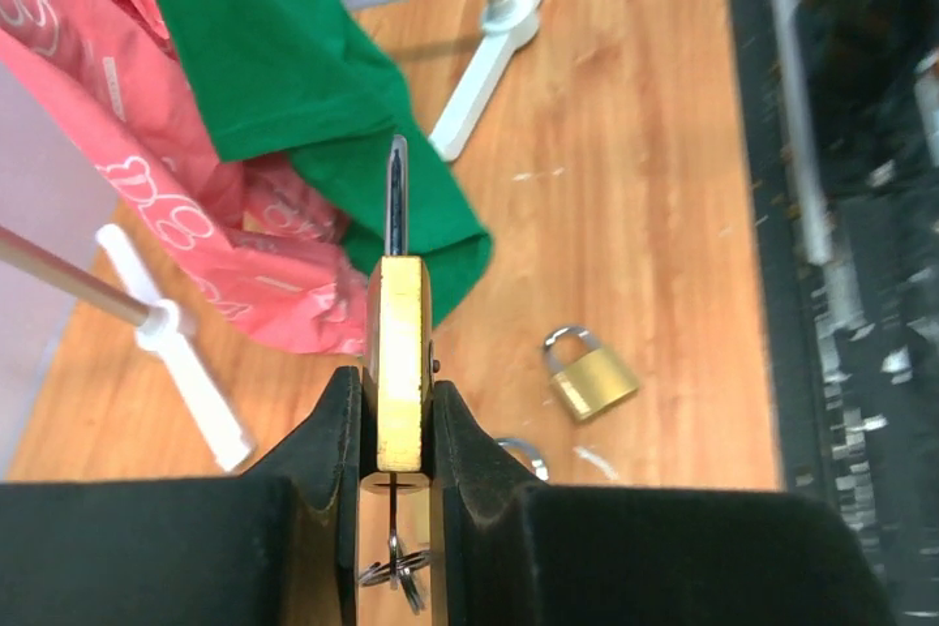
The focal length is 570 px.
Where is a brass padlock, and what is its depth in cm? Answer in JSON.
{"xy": [596, 384], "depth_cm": 40.3}
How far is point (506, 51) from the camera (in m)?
0.567
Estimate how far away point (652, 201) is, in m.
0.458
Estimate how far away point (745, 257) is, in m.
0.414
